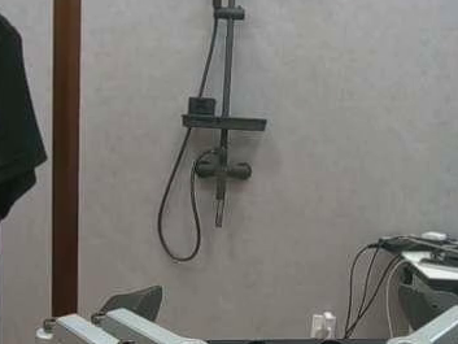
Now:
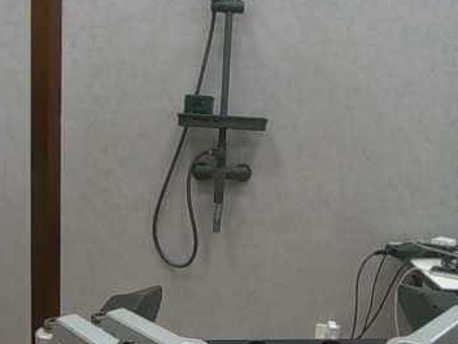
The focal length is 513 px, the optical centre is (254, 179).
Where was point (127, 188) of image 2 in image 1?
[134, 186]
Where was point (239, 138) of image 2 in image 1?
[240, 138]
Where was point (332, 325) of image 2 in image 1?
[328, 316]
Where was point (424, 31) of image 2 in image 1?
[416, 37]
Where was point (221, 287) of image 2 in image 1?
[222, 280]
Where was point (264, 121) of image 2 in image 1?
[263, 122]
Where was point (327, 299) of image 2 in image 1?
[323, 290]
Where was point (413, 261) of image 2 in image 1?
[404, 254]
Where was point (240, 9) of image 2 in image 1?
[241, 16]
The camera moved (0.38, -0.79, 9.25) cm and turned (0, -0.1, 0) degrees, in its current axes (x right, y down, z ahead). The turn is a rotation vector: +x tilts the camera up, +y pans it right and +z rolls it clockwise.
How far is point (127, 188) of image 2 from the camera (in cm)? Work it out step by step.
Same point in image 1: (134, 186)
Lens distortion: small
With the camera's turn undone = (134, 186) rotated by (0, 0.1, 0) degrees = (135, 186)
Shift in x = 135 - 127 = 8 px, too small to triangulate
Estimated depth ≈ 172.5 cm
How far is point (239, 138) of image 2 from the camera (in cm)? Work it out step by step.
Same point in image 1: (240, 138)
Lens distortion: small
With the camera's turn undone = (240, 138) rotated by (0, 0.1, 0) degrees = (241, 138)
Shift in x = 241 - 239 = 2 px, too small to triangulate
Estimated depth ≈ 171.1 cm
